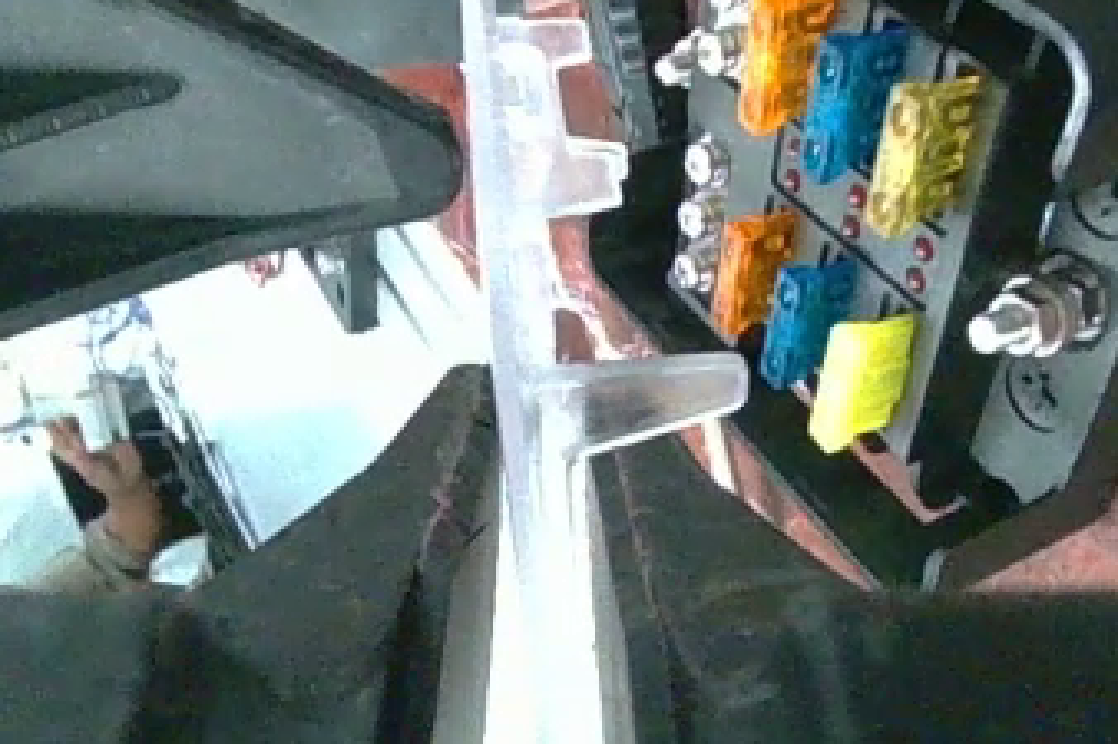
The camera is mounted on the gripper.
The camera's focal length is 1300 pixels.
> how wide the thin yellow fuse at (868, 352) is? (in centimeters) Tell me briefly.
1.0 cm, roughly.
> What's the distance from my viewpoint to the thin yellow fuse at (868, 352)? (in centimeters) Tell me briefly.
The thin yellow fuse at (868, 352) sits about 15.9 cm away.
